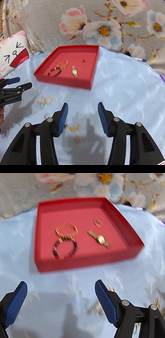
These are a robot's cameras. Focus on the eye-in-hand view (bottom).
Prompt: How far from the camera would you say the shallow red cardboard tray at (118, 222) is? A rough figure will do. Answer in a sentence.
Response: The distance between the lens and the shallow red cardboard tray at (118, 222) is 313 mm.

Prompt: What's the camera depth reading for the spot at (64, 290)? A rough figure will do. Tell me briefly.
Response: The camera depth at the spot at (64, 290) is 190 mm.

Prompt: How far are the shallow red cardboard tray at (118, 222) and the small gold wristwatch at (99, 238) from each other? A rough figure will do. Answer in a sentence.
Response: Measured point to point, the shallow red cardboard tray at (118, 222) and the small gold wristwatch at (99, 238) are 97 mm apart.

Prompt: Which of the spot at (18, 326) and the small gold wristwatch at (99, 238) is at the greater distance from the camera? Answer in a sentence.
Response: In terms of distance to the camera, between the spot at (18, 326) and the small gold wristwatch at (99, 238) the larger belongs to the small gold wristwatch at (99, 238).

